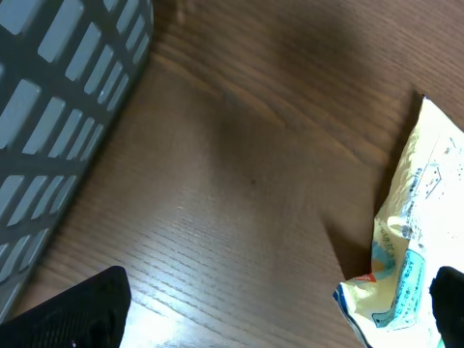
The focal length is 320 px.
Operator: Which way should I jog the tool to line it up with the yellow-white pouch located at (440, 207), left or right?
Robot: right
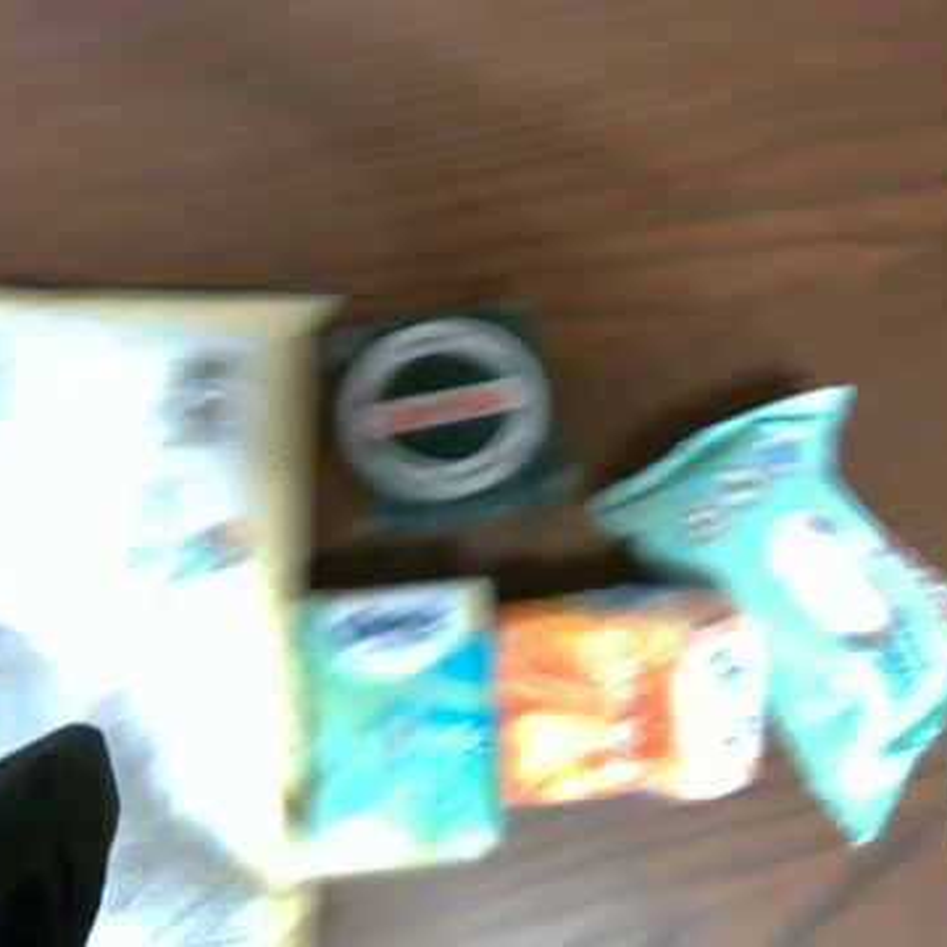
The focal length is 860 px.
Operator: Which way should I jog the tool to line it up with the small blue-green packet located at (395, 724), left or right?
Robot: left
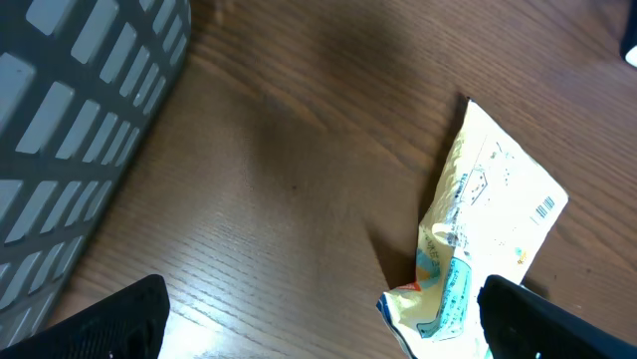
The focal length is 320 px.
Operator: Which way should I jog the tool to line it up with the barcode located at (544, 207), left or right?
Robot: right
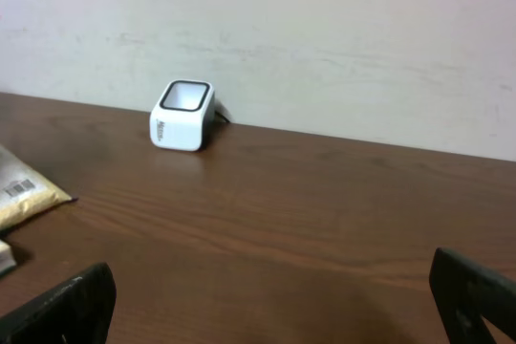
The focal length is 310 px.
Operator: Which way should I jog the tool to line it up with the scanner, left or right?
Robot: left
